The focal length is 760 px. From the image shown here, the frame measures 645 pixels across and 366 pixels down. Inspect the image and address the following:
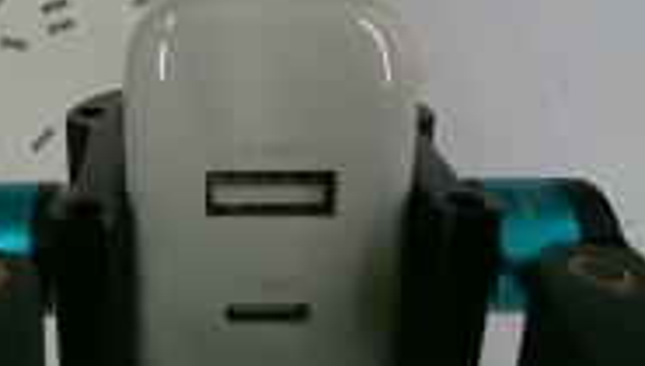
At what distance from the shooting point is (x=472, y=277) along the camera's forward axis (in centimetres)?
8.5

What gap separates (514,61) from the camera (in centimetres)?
26.1

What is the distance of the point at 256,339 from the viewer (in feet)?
0.29

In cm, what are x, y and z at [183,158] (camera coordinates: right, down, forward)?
(-1.5, -0.3, 8.1)

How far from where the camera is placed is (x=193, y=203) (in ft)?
0.27

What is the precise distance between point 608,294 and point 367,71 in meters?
0.03

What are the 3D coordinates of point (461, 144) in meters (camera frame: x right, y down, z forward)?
(0.043, -0.013, 0.255)

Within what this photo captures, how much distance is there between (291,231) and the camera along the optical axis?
0.282ft

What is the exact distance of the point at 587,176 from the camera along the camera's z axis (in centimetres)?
26.4

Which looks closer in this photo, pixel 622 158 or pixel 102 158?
pixel 102 158

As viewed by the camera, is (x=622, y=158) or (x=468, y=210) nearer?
(x=468, y=210)

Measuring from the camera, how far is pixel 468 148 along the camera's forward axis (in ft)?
0.84

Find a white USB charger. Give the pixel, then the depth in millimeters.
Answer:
(270, 235), 86 millimeters

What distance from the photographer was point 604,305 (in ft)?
0.24

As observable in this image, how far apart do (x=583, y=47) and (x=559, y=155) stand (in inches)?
1.46

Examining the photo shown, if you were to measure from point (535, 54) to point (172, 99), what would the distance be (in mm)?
204

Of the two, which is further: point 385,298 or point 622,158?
point 622,158

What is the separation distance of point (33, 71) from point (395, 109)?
0.14m
